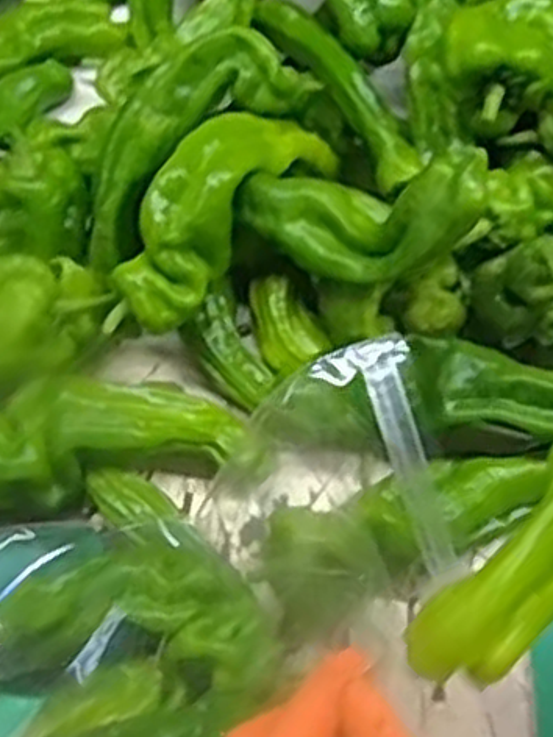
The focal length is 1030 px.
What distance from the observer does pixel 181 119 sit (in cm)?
54.2

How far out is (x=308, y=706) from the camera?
0.307 meters

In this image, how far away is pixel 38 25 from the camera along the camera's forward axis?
24.89 inches

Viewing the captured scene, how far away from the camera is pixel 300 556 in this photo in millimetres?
472

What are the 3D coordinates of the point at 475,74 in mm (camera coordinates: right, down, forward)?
(94, -137, 522)

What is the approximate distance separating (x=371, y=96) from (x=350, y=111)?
1.3 centimetres

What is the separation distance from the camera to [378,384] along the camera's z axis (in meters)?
0.388

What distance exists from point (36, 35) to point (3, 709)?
38.6 cm

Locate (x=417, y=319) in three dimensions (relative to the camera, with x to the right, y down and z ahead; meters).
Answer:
(0.073, -0.024, 0.549)

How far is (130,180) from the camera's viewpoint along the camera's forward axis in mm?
542

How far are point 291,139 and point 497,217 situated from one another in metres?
0.115

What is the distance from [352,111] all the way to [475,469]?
7.76 inches

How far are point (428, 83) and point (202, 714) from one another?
1.123ft

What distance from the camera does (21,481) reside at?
1.700ft

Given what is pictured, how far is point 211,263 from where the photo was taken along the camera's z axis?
0.531 metres

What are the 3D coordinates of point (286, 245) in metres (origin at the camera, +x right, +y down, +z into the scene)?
(0.004, -0.059, 0.529)

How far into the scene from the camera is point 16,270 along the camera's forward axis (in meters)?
0.516
